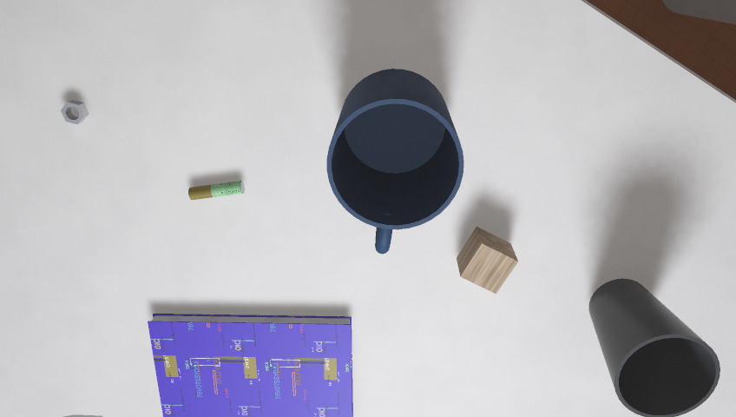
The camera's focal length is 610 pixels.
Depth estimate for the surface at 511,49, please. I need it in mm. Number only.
454
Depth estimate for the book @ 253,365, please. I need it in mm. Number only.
554
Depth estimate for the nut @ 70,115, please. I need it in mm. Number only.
482
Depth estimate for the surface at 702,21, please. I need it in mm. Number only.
1020
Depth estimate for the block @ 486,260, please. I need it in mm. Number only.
483
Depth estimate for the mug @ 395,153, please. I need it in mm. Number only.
484
